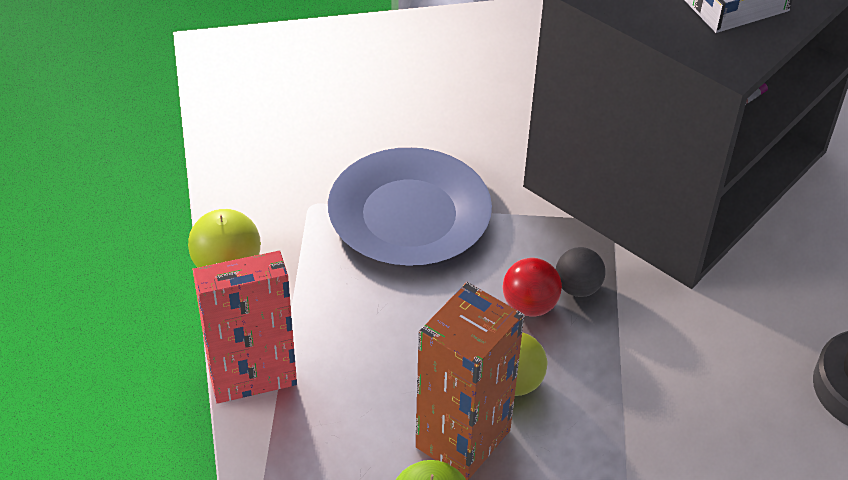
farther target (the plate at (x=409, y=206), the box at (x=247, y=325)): plate
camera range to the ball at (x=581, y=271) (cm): 150
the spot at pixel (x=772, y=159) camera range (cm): 168
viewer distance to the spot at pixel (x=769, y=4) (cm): 140
